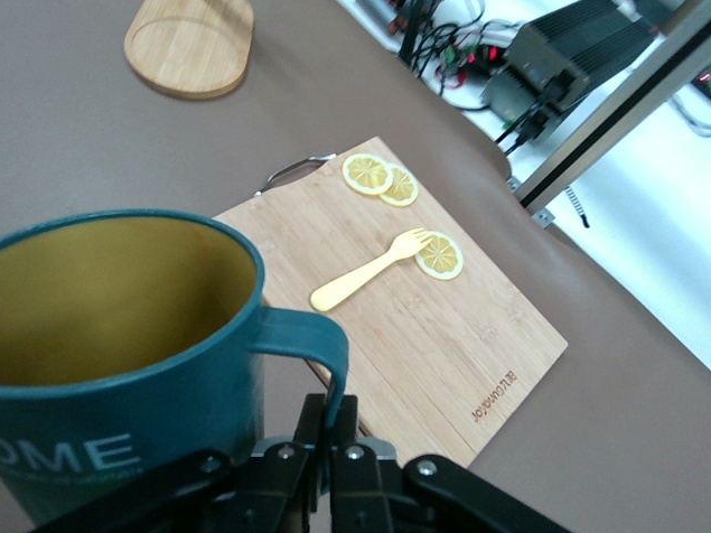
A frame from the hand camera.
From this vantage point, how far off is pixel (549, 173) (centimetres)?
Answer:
Pixel (549, 173) sits about 50.8 cm away.
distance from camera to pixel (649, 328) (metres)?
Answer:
0.540 m or so.
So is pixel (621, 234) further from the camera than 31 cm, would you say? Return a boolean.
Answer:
true
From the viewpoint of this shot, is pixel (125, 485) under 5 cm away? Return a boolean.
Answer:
false
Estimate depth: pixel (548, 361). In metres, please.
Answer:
Roughly 0.456 m.
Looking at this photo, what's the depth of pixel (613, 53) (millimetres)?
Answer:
That's 614 mm.
